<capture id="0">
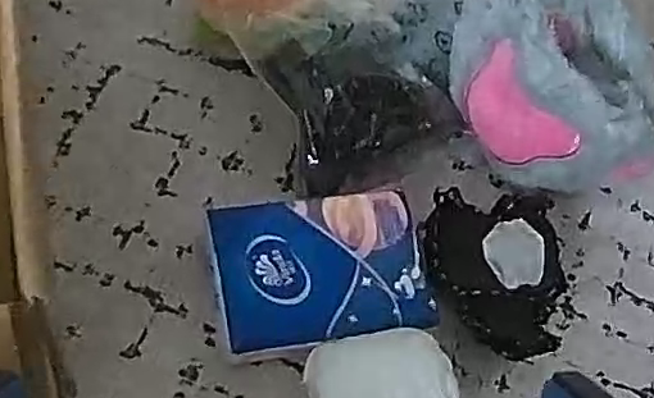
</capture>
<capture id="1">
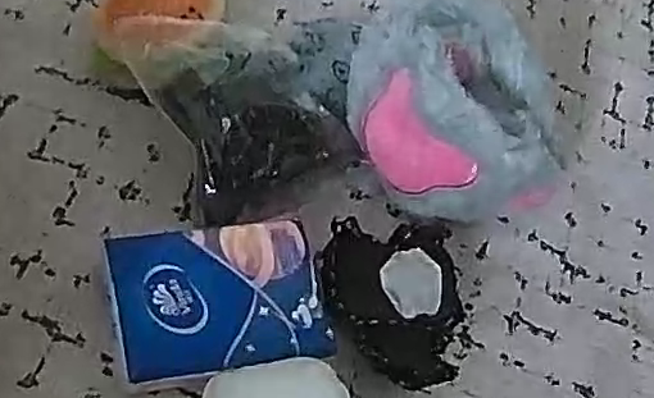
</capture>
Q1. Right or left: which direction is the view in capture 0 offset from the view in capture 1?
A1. left

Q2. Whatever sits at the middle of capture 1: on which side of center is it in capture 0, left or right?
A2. right

